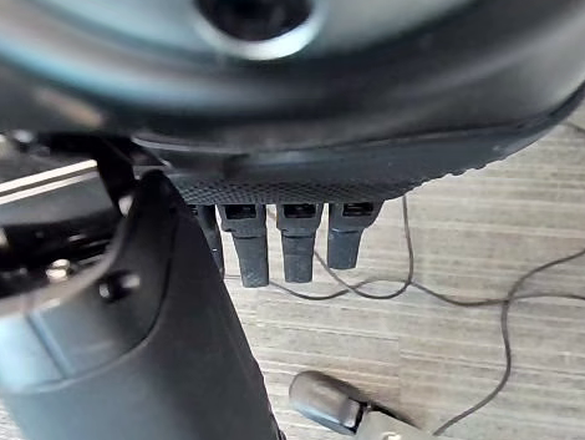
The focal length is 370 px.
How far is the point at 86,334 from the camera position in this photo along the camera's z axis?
0.046 m

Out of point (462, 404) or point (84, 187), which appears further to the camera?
point (462, 404)

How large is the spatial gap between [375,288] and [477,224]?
0.214 metres

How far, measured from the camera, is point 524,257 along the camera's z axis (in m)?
0.655

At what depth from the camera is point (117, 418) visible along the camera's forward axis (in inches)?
2.03

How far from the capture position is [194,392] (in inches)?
2.38

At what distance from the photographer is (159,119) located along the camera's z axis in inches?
1.98

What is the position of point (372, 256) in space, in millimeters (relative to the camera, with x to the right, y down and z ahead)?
(145, 67, 688)

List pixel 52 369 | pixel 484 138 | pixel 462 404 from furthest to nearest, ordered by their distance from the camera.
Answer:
pixel 462 404
pixel 484 138
pixel 52 369

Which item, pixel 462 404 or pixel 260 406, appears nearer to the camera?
pixel 260 406

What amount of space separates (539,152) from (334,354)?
517 millimetres

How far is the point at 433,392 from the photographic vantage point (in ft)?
2.037

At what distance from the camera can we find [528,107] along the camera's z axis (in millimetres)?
63

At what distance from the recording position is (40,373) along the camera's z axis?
4.6cm

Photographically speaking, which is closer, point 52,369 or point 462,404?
point 52,369

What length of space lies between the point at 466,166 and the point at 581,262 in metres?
0.723

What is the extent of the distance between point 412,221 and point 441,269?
0.324 ft

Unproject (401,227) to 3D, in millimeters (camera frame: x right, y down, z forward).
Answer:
(198, 15, 695)

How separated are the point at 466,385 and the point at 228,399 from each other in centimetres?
66.6

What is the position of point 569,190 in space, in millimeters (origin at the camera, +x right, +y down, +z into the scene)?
(484, -51, 681)

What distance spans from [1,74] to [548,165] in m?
0.820

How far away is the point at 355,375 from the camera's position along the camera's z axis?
638 mm

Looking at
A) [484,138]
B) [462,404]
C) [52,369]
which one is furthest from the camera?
[462,404]
